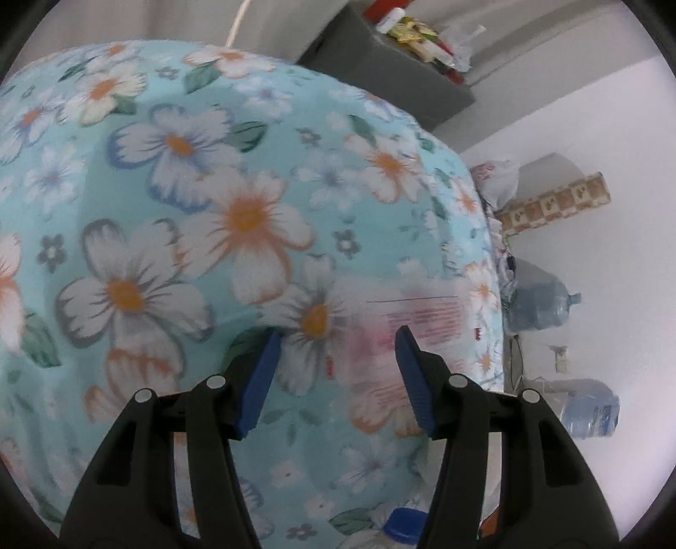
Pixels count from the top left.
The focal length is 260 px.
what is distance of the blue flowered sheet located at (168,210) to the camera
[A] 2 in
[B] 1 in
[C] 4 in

[C]

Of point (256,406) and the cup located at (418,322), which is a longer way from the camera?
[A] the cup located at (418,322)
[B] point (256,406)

[A]

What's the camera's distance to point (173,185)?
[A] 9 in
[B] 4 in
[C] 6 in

[B]

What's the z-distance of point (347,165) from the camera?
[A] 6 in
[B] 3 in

[A]

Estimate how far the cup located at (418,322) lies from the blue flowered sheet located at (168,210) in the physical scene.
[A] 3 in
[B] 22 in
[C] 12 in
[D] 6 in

[D]

